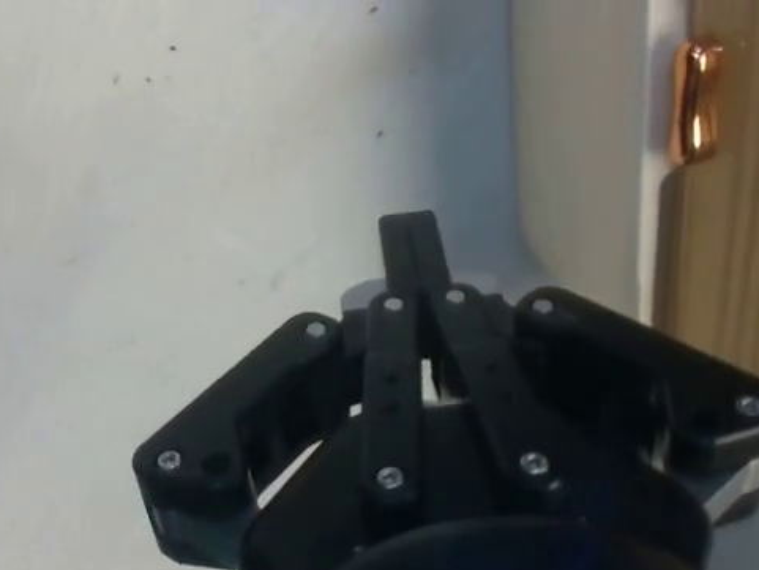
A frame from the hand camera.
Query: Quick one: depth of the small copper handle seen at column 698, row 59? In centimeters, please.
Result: 31.4 cm
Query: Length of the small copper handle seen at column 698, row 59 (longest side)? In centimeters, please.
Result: 4.1 cm
